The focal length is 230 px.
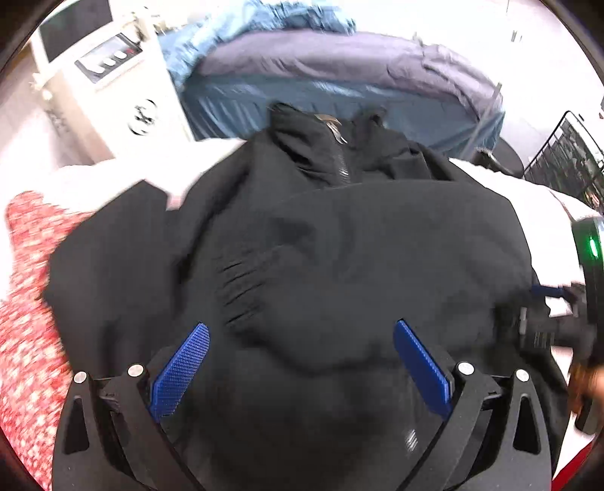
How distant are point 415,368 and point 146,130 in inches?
37.08

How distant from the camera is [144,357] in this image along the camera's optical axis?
0.138 metres

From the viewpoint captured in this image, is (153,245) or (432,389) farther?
(153,245)

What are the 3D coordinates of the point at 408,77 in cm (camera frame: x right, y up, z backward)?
(30.7, 48.7, -46.1)

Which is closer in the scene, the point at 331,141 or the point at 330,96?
the point at 331,141

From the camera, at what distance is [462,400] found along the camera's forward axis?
1.95 inches

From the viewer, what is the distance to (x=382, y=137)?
24.0cm

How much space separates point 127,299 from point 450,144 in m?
0.840

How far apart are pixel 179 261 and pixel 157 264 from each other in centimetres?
2.1

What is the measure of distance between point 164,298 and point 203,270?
0.146ft

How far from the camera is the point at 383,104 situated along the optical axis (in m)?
0.575

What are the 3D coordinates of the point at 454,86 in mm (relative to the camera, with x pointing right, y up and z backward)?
(423, 447, -403)

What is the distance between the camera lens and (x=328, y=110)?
0.700 m

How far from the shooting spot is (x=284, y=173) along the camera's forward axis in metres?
0.247

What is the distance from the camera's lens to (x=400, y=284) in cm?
15.9

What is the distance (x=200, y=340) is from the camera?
0.099 metres
